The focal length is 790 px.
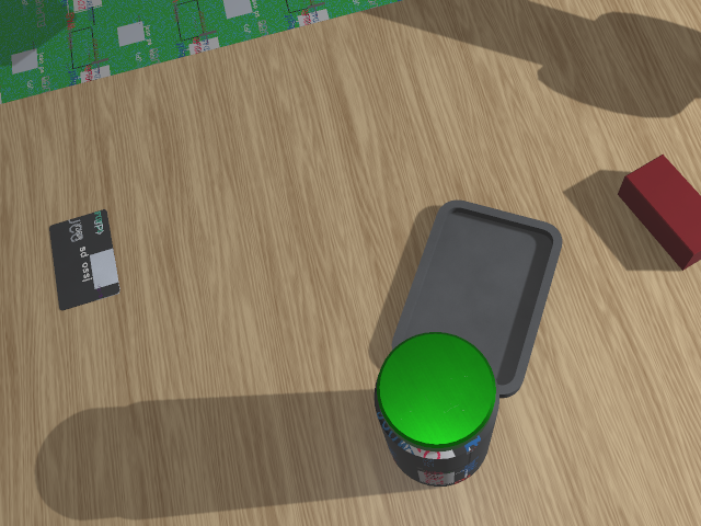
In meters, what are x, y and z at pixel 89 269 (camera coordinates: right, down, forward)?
(-0.228, 0.005, 0.685)

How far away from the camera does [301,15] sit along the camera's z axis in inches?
62.30

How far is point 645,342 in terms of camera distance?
1.988 feet

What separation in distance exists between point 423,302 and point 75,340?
0.963 feet

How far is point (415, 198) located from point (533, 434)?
0.722 feet

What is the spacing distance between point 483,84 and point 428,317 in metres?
0.231

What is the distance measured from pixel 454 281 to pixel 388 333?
69 mm

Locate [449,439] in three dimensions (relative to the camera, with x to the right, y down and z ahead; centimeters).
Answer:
(5.7, 10.2, 45.3)

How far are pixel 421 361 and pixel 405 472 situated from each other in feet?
0.445

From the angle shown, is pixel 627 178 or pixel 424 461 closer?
pixel 424 461

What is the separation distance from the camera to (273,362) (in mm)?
633

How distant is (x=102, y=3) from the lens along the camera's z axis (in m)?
1.656

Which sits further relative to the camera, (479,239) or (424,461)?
(479,239)

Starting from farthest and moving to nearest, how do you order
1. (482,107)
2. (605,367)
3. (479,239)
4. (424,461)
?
(482,107), (479,239), (605,367), (424,461)

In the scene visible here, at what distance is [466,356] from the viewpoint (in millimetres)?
472

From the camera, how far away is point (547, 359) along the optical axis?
0.609 metres

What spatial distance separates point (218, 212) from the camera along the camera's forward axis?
69.5cm

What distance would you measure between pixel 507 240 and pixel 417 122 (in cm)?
14.2

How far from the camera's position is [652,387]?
1.941ft

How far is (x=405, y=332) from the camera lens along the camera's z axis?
24.64 inches

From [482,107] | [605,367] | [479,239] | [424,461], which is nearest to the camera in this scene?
[424,461]

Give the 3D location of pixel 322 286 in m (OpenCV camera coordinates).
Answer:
(-0.023, 0.020, 0.655)
